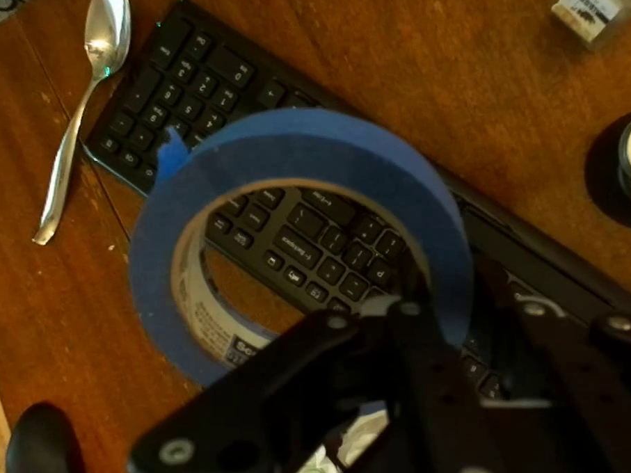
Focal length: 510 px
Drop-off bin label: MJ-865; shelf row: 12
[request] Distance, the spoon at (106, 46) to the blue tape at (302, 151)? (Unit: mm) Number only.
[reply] 323
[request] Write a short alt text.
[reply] A robot gripper with a roll of blue tape above a black keyboard on a wooden table.
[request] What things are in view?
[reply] tape roll, keyboard, spoon, gripper, wooden table
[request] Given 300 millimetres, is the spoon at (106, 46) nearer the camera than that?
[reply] No
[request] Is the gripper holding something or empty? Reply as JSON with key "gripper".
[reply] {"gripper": "holding something"}
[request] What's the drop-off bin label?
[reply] MJ-865
